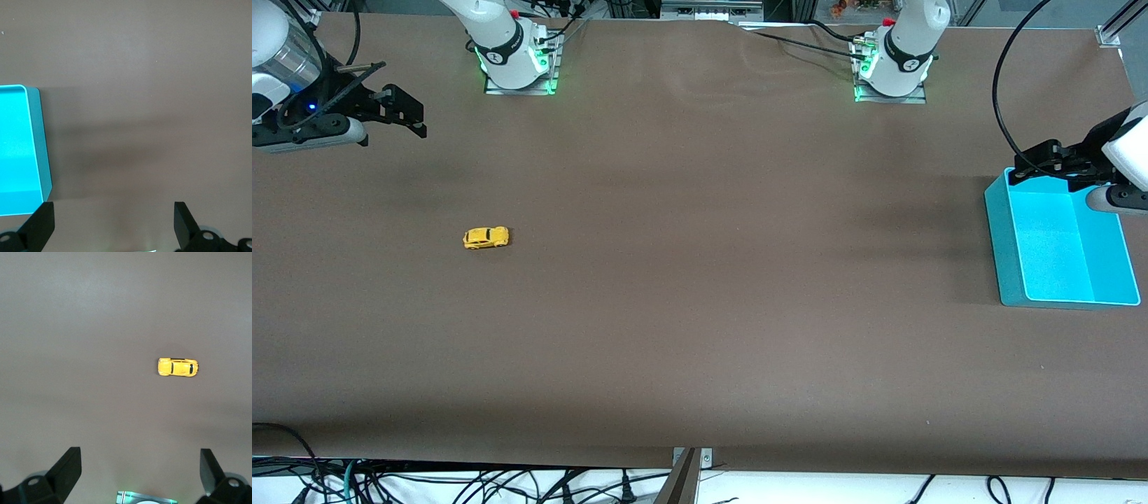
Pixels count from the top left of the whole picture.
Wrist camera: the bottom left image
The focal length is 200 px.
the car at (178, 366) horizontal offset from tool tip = right by 7.2 cm
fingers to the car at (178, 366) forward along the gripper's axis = 36.8 cm
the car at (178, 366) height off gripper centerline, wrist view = up by 4.9 cm
